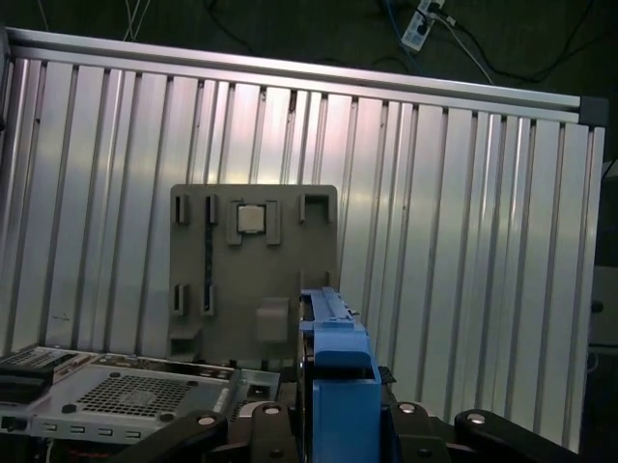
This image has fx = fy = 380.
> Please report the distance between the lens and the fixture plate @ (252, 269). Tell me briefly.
Approximately 0.475m.
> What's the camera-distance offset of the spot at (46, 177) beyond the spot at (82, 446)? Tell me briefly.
Estimated 0.162m.
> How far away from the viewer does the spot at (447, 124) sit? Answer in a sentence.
I'd say 0.500m.
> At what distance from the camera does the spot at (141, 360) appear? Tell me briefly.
Roughly 0.455m.
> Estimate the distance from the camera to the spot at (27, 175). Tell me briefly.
Estimated at 0.478m.
